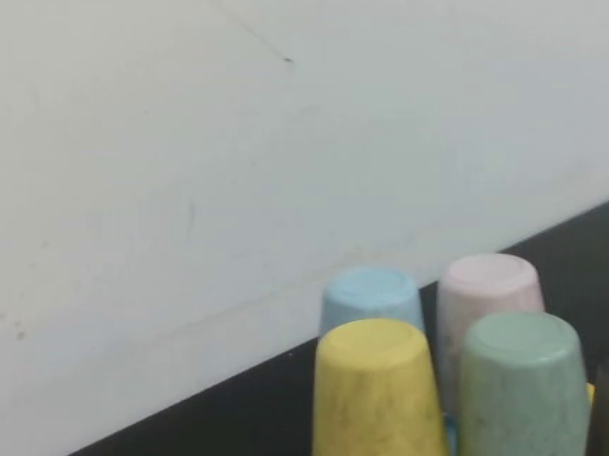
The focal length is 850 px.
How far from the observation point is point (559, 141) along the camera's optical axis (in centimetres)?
92.7

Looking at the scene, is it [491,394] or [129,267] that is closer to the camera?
[491,394]

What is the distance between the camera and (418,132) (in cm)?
78.5

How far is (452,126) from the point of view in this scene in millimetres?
812

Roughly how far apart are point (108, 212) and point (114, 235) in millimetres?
18

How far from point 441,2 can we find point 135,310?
1.253 ft

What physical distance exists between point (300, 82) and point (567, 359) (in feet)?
1.193

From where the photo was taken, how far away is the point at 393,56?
741 millimetres

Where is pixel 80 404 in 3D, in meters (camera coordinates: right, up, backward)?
(-0.161, -0.128, -0.630)

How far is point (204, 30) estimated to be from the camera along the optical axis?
2.027 feet

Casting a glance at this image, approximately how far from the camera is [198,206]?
65.2 centimetres

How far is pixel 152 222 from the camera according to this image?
63.1 centimetres

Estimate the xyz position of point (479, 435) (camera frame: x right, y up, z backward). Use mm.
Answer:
(81, -97, -399)

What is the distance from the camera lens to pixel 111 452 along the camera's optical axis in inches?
24.20

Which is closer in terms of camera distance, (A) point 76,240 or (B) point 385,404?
(B) point 385,404

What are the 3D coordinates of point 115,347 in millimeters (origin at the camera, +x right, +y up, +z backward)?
(-139, -88, -638)

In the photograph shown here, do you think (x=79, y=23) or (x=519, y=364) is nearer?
(x=519, y=364)

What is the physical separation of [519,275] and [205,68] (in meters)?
0.288

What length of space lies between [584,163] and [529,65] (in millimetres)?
170

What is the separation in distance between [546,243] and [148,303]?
18.87 inches

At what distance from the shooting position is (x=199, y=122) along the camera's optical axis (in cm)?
63.4
